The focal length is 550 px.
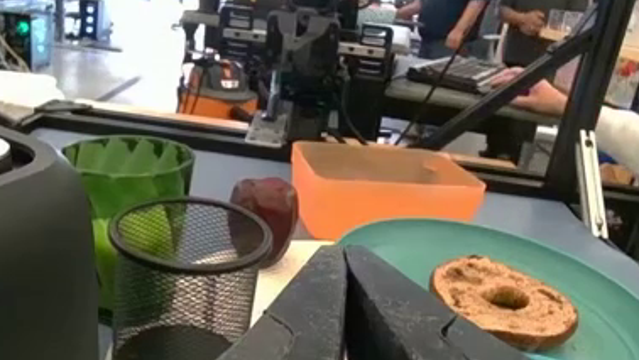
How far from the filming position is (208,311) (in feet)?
0.885

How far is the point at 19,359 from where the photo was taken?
5.84 inches

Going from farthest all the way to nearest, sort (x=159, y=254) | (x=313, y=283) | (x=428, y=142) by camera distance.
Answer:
(x=428, y=142) > (x=159, y=254) > (x=313, y=283)

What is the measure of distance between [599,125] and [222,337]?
2.360 ft

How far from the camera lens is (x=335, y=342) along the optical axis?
68 mm

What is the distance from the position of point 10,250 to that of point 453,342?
12.4 cm

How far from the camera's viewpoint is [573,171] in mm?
768

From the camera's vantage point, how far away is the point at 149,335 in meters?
0.268

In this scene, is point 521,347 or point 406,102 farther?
point 406,102

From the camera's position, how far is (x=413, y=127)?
3.515 feet

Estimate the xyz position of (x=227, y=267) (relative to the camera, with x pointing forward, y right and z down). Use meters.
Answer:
(0.268, -0.046, 0.043)

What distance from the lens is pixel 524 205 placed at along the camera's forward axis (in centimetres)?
74.6

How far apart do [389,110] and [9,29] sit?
4.457 metres

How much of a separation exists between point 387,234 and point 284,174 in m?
0.223

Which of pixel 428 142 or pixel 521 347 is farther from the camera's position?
pixel 428 142

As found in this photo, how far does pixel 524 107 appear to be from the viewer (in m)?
1.048

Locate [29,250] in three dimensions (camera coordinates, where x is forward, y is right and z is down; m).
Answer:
(0.148, -0.081, 0.020)

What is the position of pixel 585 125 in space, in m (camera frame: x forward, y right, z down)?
(0.748, 0.355, -0.072)

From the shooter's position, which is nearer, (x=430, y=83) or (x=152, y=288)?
(x=152, y=288)

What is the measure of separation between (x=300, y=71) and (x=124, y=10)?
16.401ft

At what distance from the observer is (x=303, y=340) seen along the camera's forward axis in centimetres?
6.7

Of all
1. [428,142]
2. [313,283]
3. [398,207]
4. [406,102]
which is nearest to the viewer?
[313,283]

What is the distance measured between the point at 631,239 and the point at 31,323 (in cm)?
85.0
